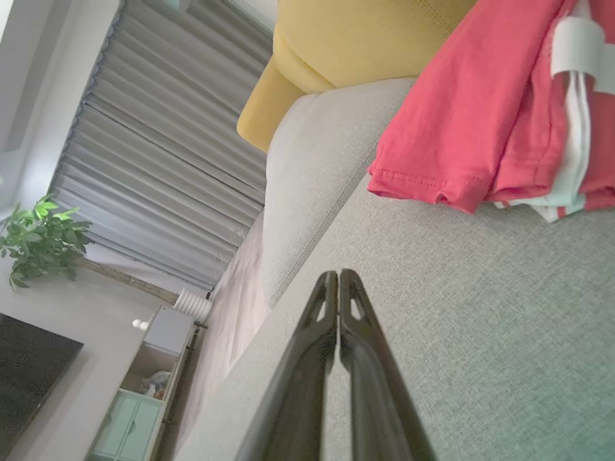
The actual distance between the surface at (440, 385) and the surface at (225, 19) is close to three hundred eighty-six centimetres.
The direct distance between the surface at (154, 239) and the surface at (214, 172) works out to one hundred ten centimetres.
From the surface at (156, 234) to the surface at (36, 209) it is one hundred thirteen centimetres.
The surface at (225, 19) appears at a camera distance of three hundred twenty-six centimetres.
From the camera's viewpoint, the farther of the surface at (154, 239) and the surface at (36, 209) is the surface at (154, 239).
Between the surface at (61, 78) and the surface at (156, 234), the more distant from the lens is the surface at (156, 234).
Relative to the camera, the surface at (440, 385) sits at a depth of fifteen centimetres.
